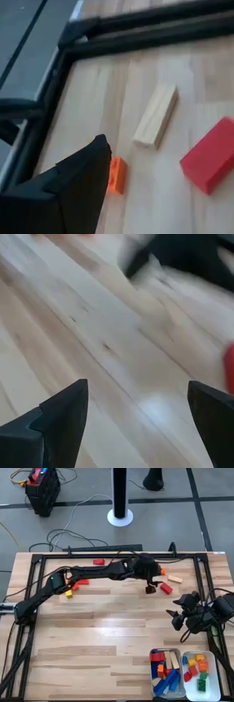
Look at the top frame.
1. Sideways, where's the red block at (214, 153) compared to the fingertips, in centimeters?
4.3 right
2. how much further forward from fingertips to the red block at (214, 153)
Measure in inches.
2.8
